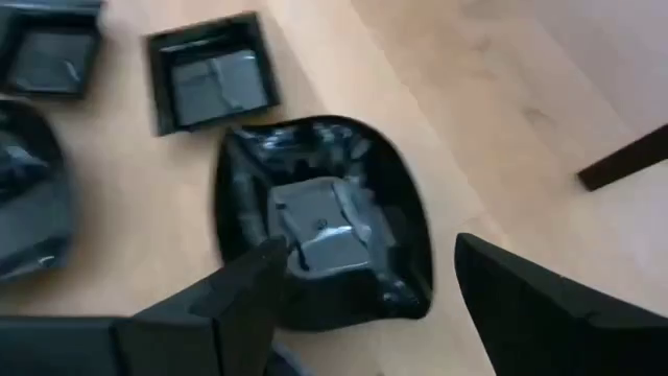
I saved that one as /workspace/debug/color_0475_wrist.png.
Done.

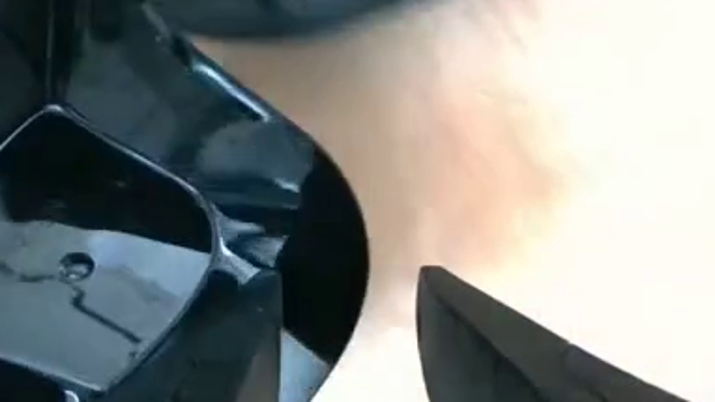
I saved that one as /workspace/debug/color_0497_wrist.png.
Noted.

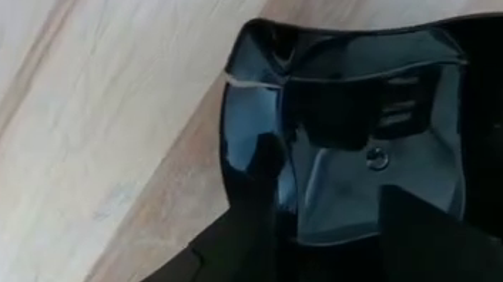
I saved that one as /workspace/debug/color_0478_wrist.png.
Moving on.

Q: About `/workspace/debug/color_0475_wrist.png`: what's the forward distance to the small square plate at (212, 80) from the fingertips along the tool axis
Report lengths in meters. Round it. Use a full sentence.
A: Along the tool axis, the small square plate at (212, 80) sits beyond the tool tip by 0.10 metres.
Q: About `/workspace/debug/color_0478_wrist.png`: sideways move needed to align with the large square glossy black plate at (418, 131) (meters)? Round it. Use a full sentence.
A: Lining my fingers up with the large square glossy black plate at (418, 131) takes a sideways move of 0.02 metres to the right.
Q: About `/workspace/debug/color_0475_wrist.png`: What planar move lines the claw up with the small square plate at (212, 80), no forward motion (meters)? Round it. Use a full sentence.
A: For a straight-on approach to the small square plate at (212, 80), shift the end effector 0.08 metres to the left and 0.05 metres up.
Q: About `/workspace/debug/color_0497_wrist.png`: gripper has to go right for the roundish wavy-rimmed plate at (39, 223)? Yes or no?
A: No
